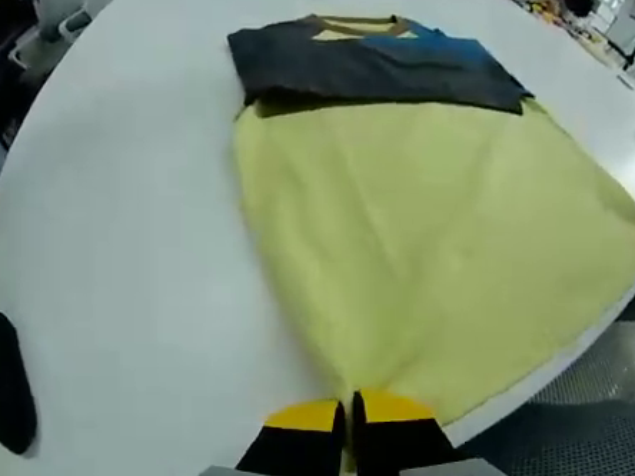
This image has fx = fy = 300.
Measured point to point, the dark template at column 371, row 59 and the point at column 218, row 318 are 27.6cm apart.
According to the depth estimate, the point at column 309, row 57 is 26.1cm from the camera.
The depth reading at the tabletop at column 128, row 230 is 17.3cm.
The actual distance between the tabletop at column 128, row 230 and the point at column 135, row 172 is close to 5.1cm.
